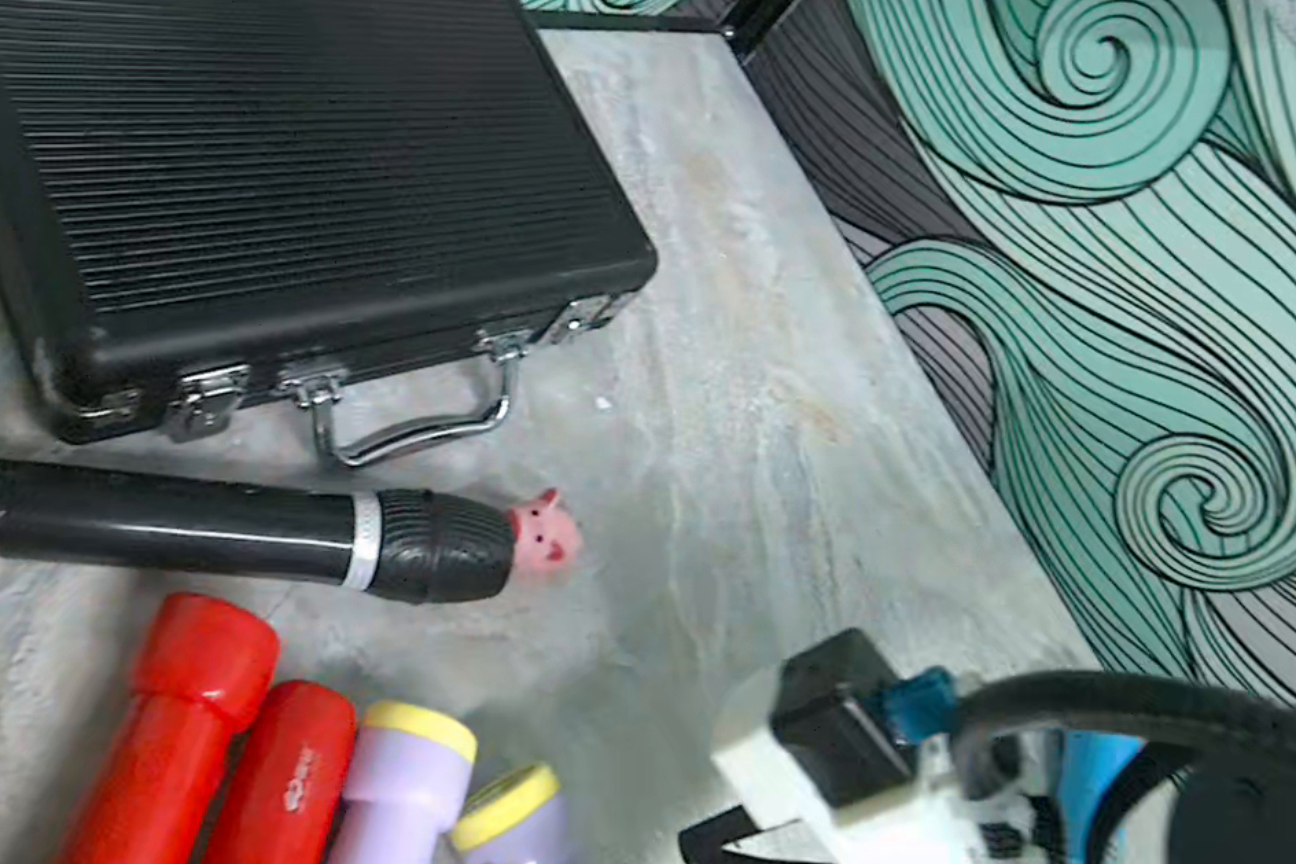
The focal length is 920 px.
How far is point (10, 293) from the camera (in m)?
0.337
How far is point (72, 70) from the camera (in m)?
0.346
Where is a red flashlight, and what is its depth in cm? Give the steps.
Location: (205, 665)
Edge pixels: (101, 774), (201, 819)
Apparent size = √((201 - 101)² + (819 - 774)²) = 110 px
Real size ≈ 3.4 cm
Distance from the camera = focal length · real size / apparent size = 920 · 3.4 / 110 = 28.4 cm
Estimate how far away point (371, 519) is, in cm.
36.0
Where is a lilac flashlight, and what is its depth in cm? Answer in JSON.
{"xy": [416, 752], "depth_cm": 33.1}
